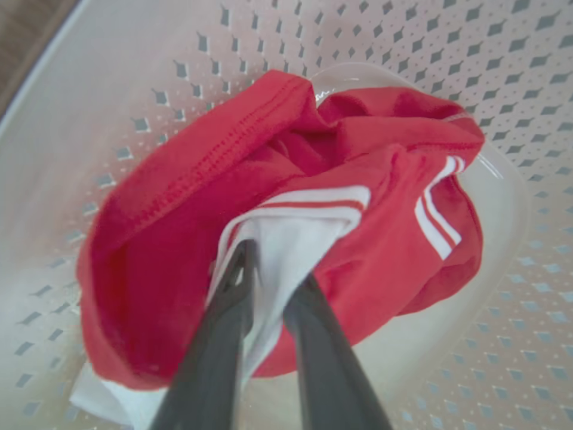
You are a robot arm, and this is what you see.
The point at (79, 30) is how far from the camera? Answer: ~0.075 m
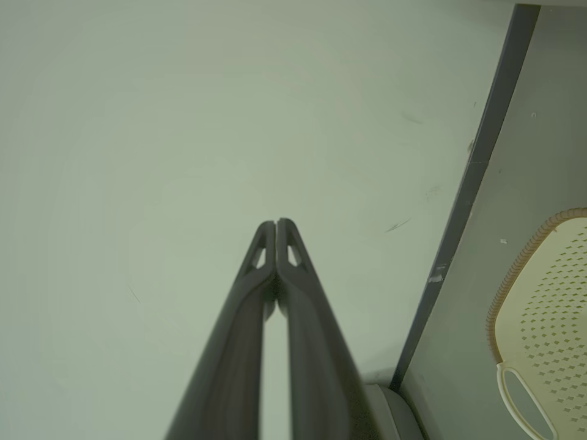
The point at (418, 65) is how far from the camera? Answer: ~0.517 m
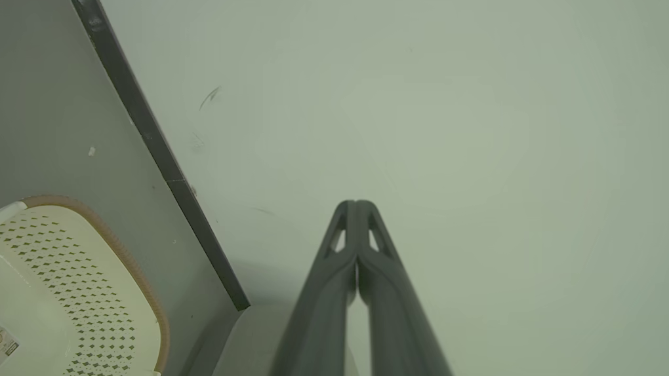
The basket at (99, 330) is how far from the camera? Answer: ~0.475 m
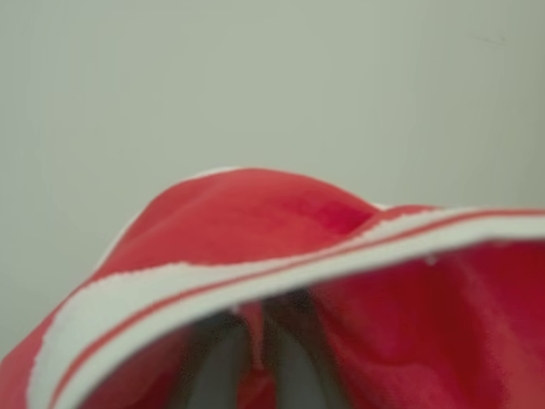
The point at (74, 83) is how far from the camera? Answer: ~0.427 m
